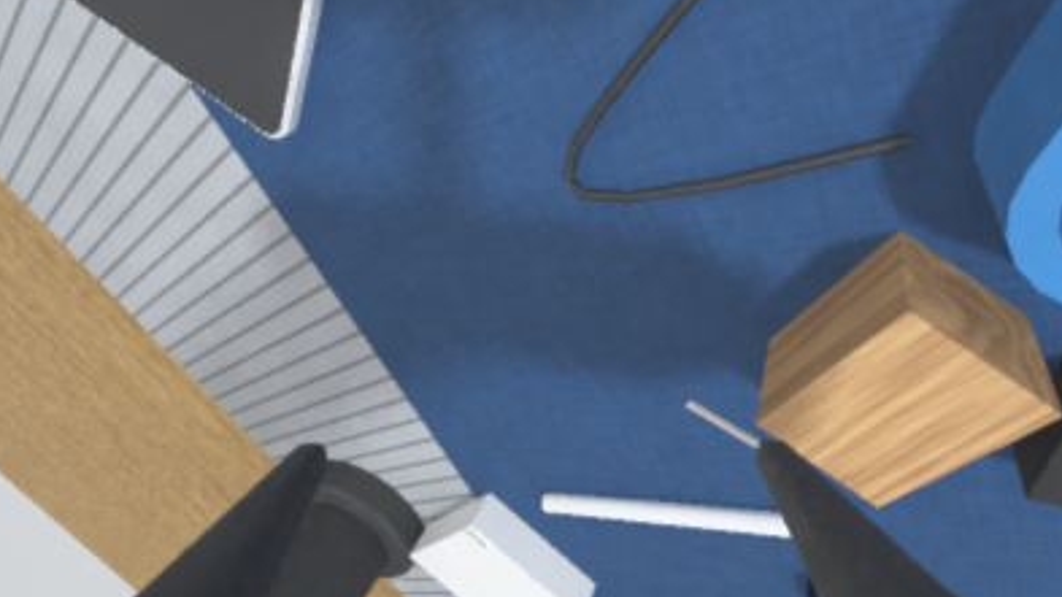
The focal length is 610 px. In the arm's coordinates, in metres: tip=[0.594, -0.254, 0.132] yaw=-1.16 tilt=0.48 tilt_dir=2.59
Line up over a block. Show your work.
Block: at (903, 374)
Going straight down, the gripper lands at: (644, 257)
Error right in the picture: about 0.076 m
Error up in the picture: about 0.008 m (as if seen from straight overhead; perspective puts the point's pixel below the landing spot)
Picture right, in the arm's axes = (cos(yaw), sin(yaw)) = (cos(-1.16), sin(-1.16)) = (0.399, -0.917)
Picture up, in the arm's axes = (-sin(yaw), cos(yaw)) = (0.917, 0.399)
Move = error right * picture right + error up * picture up = 0.076 * (0.399, -0.917) + 0.008 * (0.917, 0.399) = (0.038, -0.067) m
New position = tip + move = (0.594, -0.254) + (0.038, -0.067) = (0.632, -0.321) m
Distance to move = sqrt(0.038^2 + (-0.067)^2) = 0.077 m
Lined up already (within 0.02 m)? 0.077 >= 0.02, so no
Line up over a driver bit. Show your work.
Driver bit: at (722, 422)
Going straight down, the gripper lands at: (644, 257)
Error right in the picture: about 0.037 m
Error up in the picture: about -0.065 m
Picture right, in the arm's axes = (cos(yaw), sin(yaw)) = (cos(-1.16), sin(-1.16)) = (0.399, -0.917)
Picture up, in the arm's axes = (-sin(yaw), cos(yaw)) = (0.917, 0.399)
Move = error right * picture right + error up * picture up = 0.037 * (0.399, -0.917) + (-0.065) * (0.917, 0.399) = (-0.045, -0.060) m
New position = tip + move = (0.594, -0.254) + (-0.045, -0.060) = (0.549, -0.314) m
Distance to move = sqrt((-0.045)^2 + (-0.060)^2) = 0.075 m
Lined up already (within 0.02 m)? 0.075 >= 0.02, so no
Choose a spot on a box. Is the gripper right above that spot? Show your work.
Box: at (503, 568)
Going straight down, the gripper lands at: (644, 257)
Error right in the picture: about -0.052 m
Error up in the picture: about -0.197 m
Picture right, in the arm's axes = (cos(yaw), sin(yaw)) = (cos(-1.16), sin(-1.16)) = (0.399, -0.917)
Picture up, in the arm's axes = (-sin(yaw), cos(yaw)) = (0.917, 0.399)
Move = error right * picture right + error up * picture up = -0.052 * (0.399, -0.917) + (-0.197) * (0.917, 0.399) = (-0.201, -0.031) m
New position = tip + move = (0.594, -0.254) + (-0.201, -0.031) = (0.393, -0.285) m
Distance to move = sqrt((-0.201)^2 + (-0.031)^2) = 0.203 m
Lined up (within 0.02 m)? 0.203 >= 0.02, so no
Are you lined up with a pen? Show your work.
Pen: at (668, 514)
Going straight down, the gripper lands at: (644, 257)
Error right in the picture: about 0.025 m
Error up in the picture: about -0.125 m
Picture right, in the arm's axes = (cos(yaw), sin(yaw)) = (cos(-1.16), sin(-1.16)) = (0.399, -0.917)
Picture up, in the arm's axes = (-sin(yaw), cos(yaw)) = (0.917, 0.399)
Move = error right * picture right + error up * picture up = 0.025 * (0.399, -0.917) + (-0.125) * (0.917, 0.399) = (-0.105, -0.073) m
New position = tip + move = (0.594, -0.254) + (-0.105, -0.073) = (0.489, -0.327) m
Distance to move = sqrt((-0.105)^2 + (-0.073)^2) = 0.128 m
Lined up (within 0.02 m)? 0.128 >= 0.02, so no
